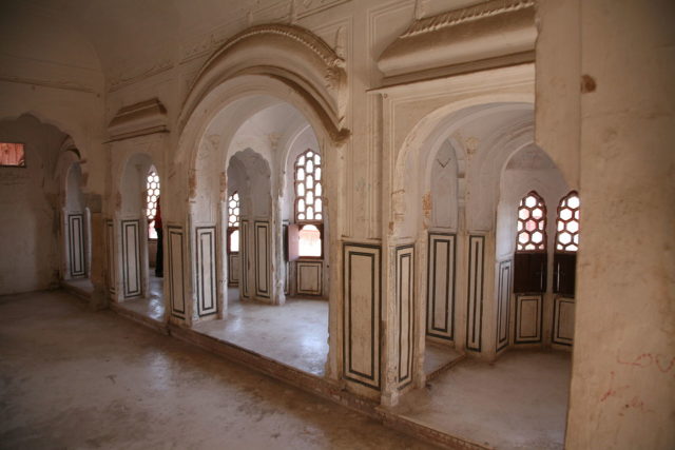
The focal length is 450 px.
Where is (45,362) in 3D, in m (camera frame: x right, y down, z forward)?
(-3.63, 1.71, 5.64)

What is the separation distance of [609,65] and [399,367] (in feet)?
11.5

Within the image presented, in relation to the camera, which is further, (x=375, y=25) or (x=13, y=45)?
(x=13, y=45)

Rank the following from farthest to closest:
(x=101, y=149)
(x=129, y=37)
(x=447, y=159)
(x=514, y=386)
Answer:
(x=101, y=149) > (x=129, y=37) > (x=447, y=159) > (x=514, y=386)

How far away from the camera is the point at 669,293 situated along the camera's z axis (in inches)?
44.6

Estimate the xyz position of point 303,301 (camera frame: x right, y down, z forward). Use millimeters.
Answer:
(-600, 1347, 7922)

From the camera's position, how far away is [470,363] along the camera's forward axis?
17.3 feet

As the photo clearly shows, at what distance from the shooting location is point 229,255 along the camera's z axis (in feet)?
30.0

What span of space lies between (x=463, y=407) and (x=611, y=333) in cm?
325

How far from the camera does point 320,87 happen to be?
4.38m

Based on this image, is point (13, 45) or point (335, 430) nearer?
point (335, 430)

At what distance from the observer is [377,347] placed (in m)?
4.17

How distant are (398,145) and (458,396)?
8.05 ft

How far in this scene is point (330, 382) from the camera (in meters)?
4.51

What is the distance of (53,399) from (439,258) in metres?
4.52

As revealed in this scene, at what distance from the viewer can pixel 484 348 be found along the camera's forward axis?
5.34 m

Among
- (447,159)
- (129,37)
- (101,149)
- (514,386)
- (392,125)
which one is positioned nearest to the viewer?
(392,125)

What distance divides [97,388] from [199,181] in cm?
289

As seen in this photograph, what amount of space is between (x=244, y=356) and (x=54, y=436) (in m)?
2.06

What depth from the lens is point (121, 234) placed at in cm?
799

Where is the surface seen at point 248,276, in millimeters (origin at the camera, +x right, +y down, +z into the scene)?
(-1558, 904, 7914)

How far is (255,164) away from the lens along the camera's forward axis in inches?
309

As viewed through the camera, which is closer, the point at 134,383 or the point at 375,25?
the point at 375,25
